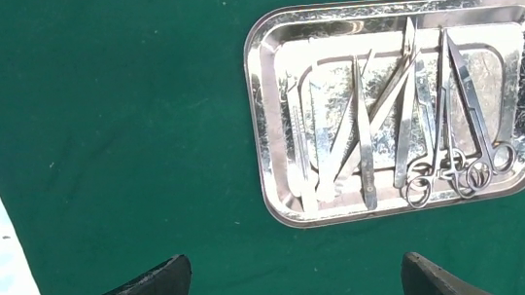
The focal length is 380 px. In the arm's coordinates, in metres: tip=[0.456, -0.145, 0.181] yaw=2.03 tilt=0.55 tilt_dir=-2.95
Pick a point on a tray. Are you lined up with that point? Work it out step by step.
Tray: pixel (301, 50)
Where the gripper would land: (271, 164)
Error right in the image: about 0.024 m
Error up in the image: about 0.084 m
Image right, in the arm's axes = (cos(yaw), sin(yaw)) = (cos(2.03), sin(2.03)) = (-0.443, 0.896)
Image up, in the arm's axes = (-sin(yaw), cos(yaw)) = (-0.896, -0.443)
Move = error right * image right + error up * image up = 0.024 * (-0.443, 0.896) + 0.084 * (-0.896, -0.443) = (-0.086, -0.016) m
New position = tip + move = (0.456, -0.145) + (-0.086, -0.016) = (0.370, -0.161) m
Length of the move = sqrt((-0.086)^2 + (-0.016)^2) = 0.087 m
Lined up (within 0.02 m)? 0.087 >= 0.02, so no
